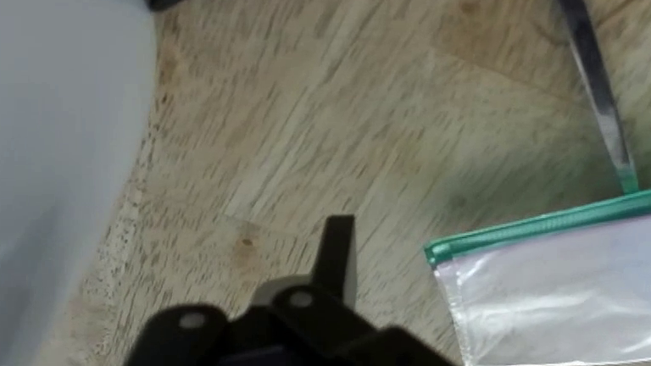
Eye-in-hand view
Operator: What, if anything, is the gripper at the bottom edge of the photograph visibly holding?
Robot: The gripper is not visibly holding anything.
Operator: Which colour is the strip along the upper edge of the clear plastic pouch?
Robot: Green
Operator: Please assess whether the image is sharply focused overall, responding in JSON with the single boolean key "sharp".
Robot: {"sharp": false}
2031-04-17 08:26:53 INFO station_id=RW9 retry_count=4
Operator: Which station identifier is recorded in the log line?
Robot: The recorded station identifier is RW9.
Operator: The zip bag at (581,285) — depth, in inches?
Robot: 8.2 in
